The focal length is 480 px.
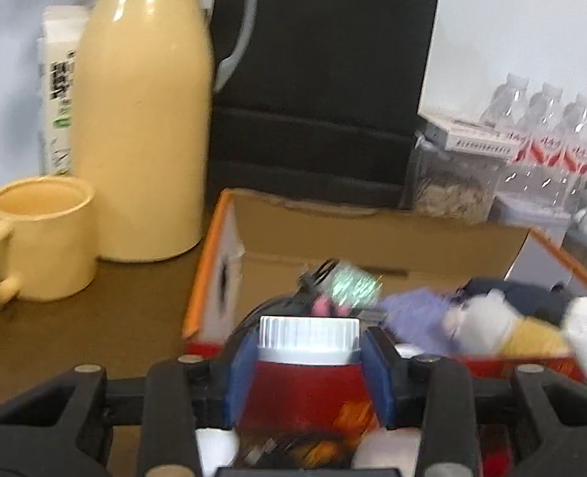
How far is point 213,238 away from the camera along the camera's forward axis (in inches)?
13.37

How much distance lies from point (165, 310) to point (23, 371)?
12.9 cm

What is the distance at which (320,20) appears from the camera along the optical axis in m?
0.49

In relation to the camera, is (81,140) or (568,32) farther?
(568,32)

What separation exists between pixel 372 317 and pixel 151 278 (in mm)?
206

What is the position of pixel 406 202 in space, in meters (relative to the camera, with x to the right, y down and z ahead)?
(0.141, -0.045, 0.584)

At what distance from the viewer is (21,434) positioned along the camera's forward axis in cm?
6.4

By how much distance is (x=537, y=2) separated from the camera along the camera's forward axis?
562 mm

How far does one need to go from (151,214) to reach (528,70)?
0.56 meters

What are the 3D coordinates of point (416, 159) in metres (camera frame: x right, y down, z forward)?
(0.151, -0.097, 0.563)

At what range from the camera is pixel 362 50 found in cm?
49.7

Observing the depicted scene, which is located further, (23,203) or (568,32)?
(568,32)

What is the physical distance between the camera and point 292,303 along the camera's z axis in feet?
1.06

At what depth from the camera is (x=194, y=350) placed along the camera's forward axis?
23.6 centimetres

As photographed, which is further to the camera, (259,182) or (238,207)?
(259,182)

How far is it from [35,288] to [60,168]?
0.590ft

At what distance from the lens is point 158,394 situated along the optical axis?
3.36 inches

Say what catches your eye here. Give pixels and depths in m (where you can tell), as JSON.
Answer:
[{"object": "black paper bag", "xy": [320, 84], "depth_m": 0.516}, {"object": "red cardboard box", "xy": [219, 281]}, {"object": "ribbed white jar lid", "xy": [309, 333], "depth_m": 0.137}, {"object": "yellow mug", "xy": [34, 240], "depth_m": 0.329}]
